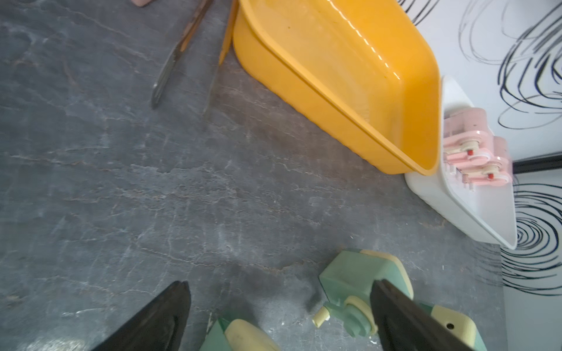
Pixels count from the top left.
How far does the surface at [360, 300] lie from the point of view of this shot in centimetres? Leave out the unit. 19.6
how far is it the surface at [91, 290] to the surface at [230, 313]
[centimetres] Leave out the unit. 11.4
Tell me how far into the scene the surface at [91, 290] sits, measured from the camera. [centimetres] Leave out the unit. 14.8
Let me know the depth of the surface at [154, 207]. [centimetres] Leave out the unit. 17.6
